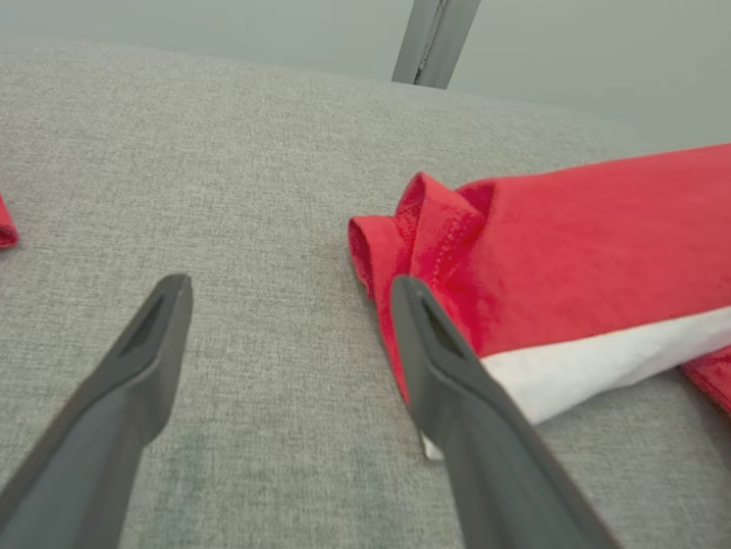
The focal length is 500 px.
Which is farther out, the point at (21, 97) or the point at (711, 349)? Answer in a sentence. Of the point at (21, 97) and the point at (711, 349), the one farther from the camera is the point at (21, 97).
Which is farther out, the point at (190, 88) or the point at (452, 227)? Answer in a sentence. Of the point at (190, 88) and the point at (452, 227), the one farther from the camera is the point at (190, 88).
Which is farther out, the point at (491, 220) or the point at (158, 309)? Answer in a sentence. Of the point at (491, 220) and the point at (158, 309), the one farther from the camera is the point at (491, 220).
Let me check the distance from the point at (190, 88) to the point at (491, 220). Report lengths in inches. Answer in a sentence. The actual distance between the point at (190, 88) and the point at (491, 220) is close to 7.7 inches.
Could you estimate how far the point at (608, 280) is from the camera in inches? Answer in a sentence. The picture puts the point at (608, 280) at a depth of 6.7 inches.
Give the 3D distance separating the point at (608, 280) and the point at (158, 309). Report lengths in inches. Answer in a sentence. In the real scene, the point at (608, 280) and the point at (158, 309) are separated by 5.5 inches, point to point.
